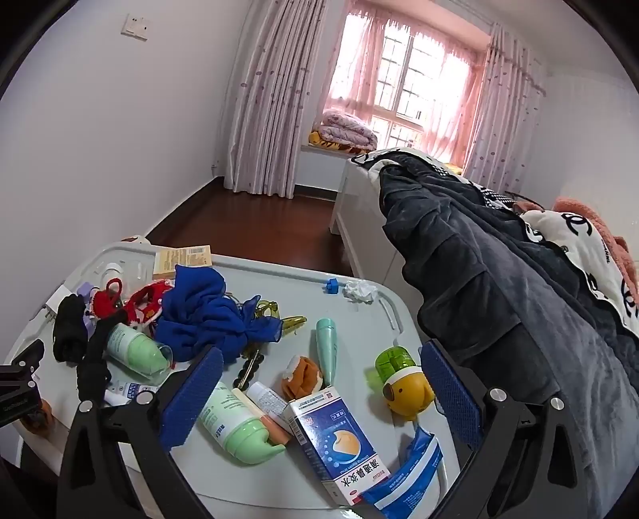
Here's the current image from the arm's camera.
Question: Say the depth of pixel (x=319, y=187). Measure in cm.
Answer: It's about 200.7 cm away.

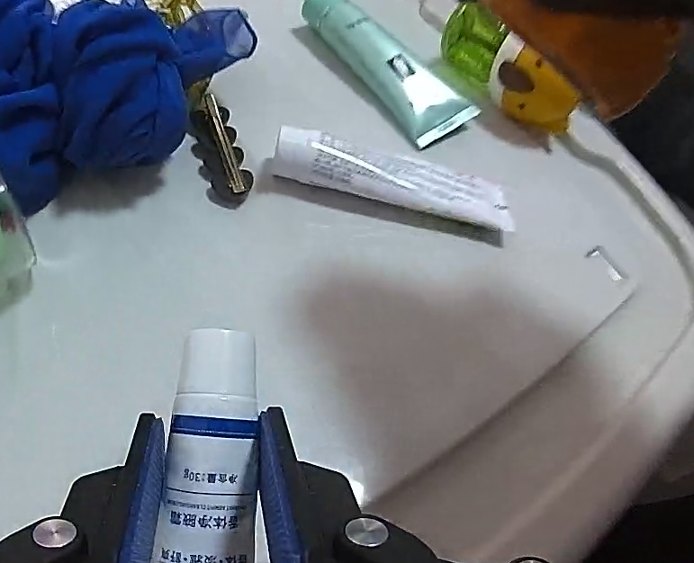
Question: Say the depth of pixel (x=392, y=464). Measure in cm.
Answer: It's about 18.1 cm away.

